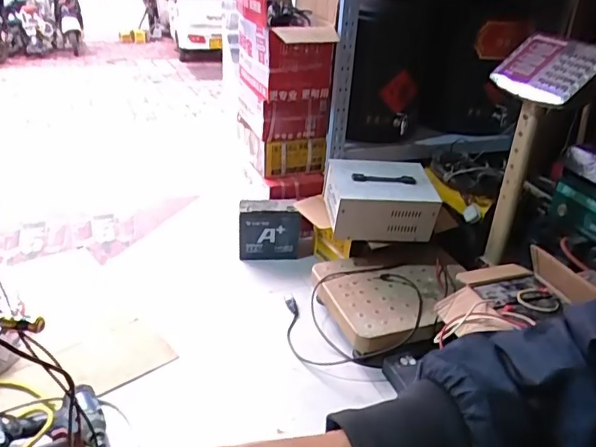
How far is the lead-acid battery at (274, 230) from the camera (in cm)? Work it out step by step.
Endpoints: (239, 229), (301, 229)
Real size ~ 19.1 cm
Size in pixels = 301 - 239 = 62 px
Focal length ~ 520 px
Distance = focal length * real size / size in pixels = 520 * 19.1 / 62 = 160.2 cm
